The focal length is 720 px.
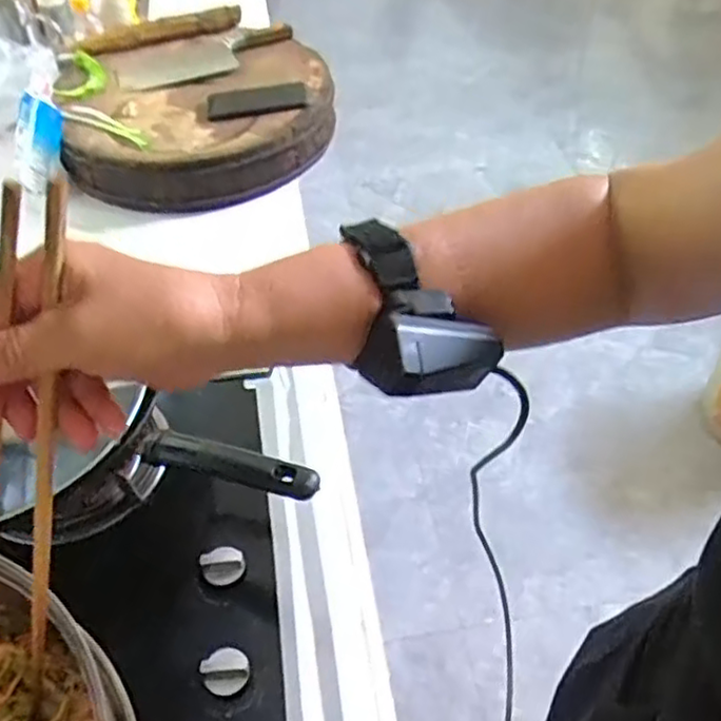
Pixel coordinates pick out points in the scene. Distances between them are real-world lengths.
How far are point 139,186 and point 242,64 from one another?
34.4 cm

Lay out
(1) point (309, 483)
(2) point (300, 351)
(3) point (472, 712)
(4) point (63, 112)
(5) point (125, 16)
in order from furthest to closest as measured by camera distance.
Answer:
(5) point (125, 16), (3) point (472, 712), (4) point (63, 112), (1) point (309, 483), (2) point (300, 351)

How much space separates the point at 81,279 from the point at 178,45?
4.167ft

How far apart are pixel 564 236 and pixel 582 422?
1672 mm

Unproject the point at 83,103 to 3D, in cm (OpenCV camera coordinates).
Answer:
(-47.0, -43.6, 121.8)

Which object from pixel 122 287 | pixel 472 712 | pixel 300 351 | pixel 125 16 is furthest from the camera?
pixel 125 16

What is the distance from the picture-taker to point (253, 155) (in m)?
1.157

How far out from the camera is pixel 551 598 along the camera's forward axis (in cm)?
152.7

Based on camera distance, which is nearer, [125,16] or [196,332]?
[196,332]

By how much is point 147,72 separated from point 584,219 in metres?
1.223

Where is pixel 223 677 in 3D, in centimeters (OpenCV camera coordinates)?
(-11.8, 27.3, 61.8)

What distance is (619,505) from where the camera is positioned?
1.713 metres

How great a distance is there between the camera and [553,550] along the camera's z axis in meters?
1.610

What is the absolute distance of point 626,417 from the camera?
195.3cm

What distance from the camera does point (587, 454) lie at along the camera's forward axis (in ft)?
5.851

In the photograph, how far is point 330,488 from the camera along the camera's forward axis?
0.779 m

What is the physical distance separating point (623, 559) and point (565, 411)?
468 millimetres

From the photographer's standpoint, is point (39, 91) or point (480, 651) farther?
point (480, 651)

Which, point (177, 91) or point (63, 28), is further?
point (63, 28)

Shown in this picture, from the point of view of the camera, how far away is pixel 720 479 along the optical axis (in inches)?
68.06

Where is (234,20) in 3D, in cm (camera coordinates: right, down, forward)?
(-24.9, -67.1, 141.3)

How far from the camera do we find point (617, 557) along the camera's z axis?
160.1 cm

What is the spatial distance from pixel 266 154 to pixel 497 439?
93.2 cm
